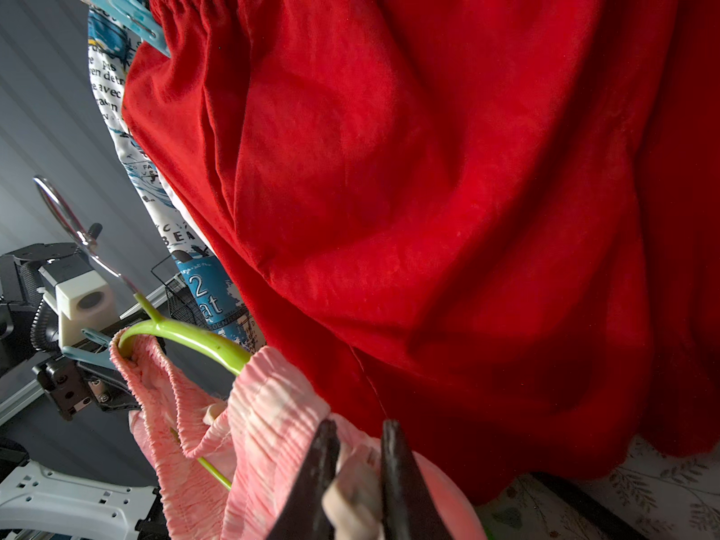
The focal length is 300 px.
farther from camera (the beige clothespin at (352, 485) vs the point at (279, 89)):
The point at (279, 89)
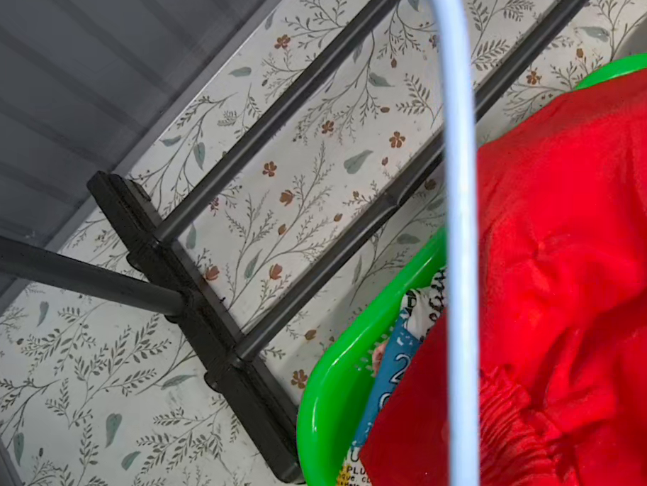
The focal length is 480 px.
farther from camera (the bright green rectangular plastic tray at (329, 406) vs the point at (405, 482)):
The bright green rectangular plastic tray at (329, 406)
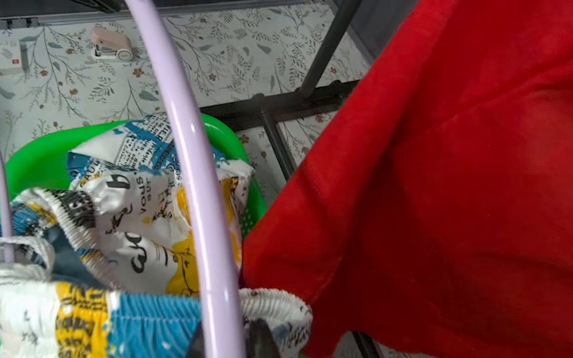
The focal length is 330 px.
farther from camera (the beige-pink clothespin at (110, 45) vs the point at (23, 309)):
The beige-pink clothespin at (110, 45)
